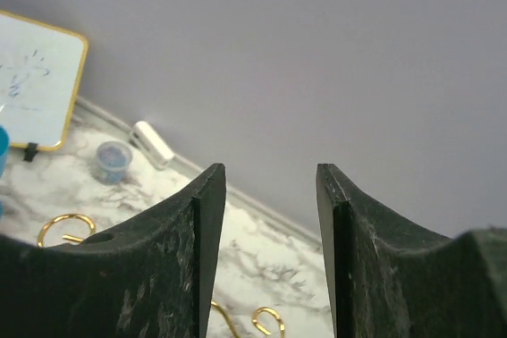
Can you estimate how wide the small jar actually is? About 2.2 inches.
